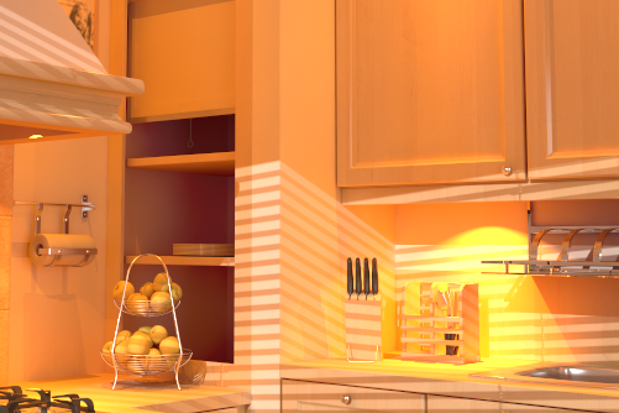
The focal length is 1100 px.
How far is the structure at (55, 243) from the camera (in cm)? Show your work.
Edges: (14, 204), (94, 204)
True size: about 23.8 cm
Apparent size = 94 - 14 = 80 px
Distance from the camera = focal length * true size / apparent size = 1100 * 23.8 / 80 = 327.2 cm
